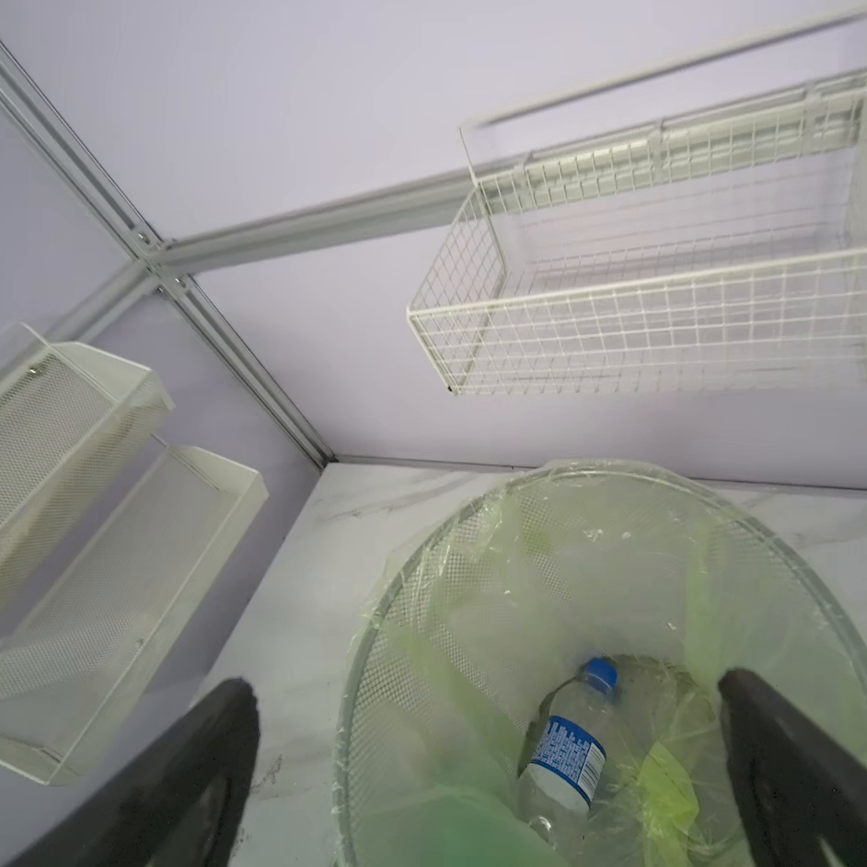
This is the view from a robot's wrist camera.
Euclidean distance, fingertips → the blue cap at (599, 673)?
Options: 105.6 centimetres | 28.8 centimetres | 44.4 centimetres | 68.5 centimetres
44.4 centimetres
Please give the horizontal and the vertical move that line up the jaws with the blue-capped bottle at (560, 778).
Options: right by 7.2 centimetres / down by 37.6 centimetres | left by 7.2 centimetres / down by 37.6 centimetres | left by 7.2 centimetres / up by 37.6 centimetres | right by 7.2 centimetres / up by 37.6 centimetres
right by 7.2 centimetres / down by 37.6 centimetres
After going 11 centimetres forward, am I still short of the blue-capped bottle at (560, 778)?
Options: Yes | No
Yes
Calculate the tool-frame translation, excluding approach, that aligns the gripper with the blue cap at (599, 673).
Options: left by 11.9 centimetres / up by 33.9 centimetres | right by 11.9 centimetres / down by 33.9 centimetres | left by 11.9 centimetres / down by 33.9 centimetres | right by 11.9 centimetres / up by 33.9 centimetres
right by 11.9 centimetres / down by 33.9 centimetres
